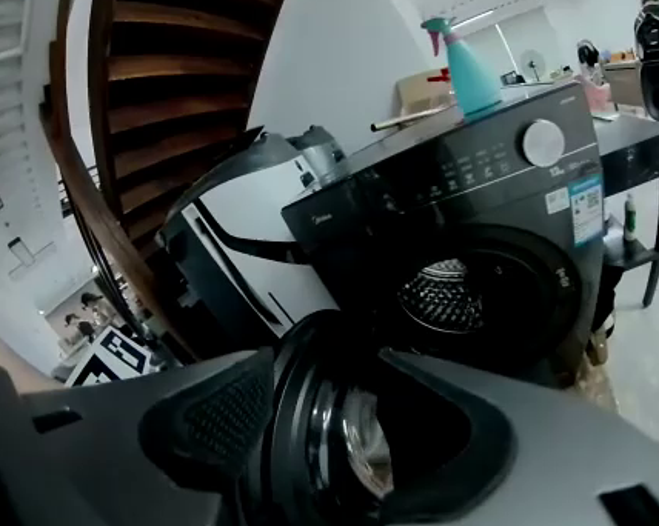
viewer distance to the spot at pixel column 190, row 140: 53.5 in
the spot at pixel column 171, row 211 rearward offset from the spot at pixel column 521, row 240: 18.5 in
the spot at pixel column 470, row 205–the spot at pixel column 521, row 240 distance: 4.5 in
